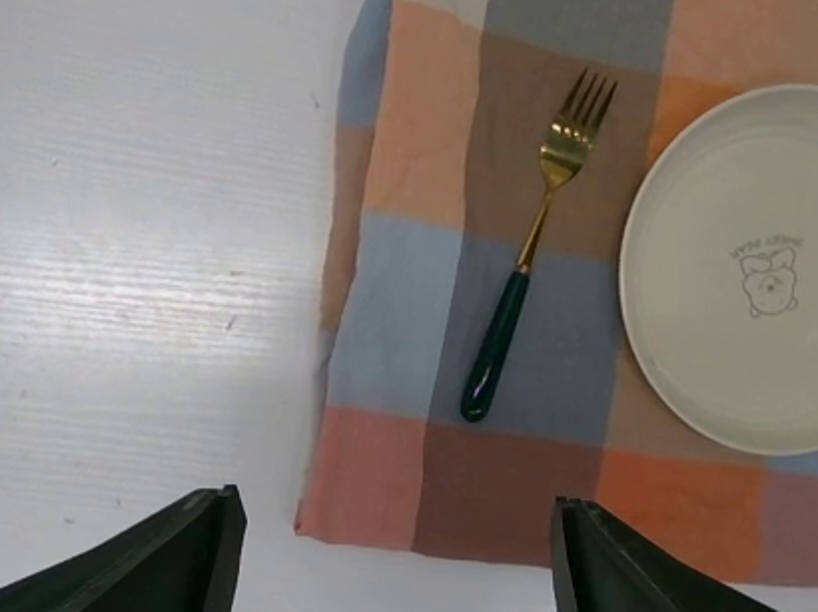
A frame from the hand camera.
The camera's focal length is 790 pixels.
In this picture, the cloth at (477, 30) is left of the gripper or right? Looks like right.
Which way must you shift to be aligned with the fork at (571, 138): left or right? I'm going with right.
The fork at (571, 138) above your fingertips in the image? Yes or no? Yes.
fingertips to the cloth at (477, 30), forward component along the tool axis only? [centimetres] About 32 centimetres along the axis.
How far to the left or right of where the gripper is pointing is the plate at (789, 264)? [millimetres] My estimate is 212 millimetres to the right.
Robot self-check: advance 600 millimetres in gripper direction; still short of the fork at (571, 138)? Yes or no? No
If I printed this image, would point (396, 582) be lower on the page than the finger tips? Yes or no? Yes.
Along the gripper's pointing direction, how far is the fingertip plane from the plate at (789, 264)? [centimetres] Estimated 27 centimetres.
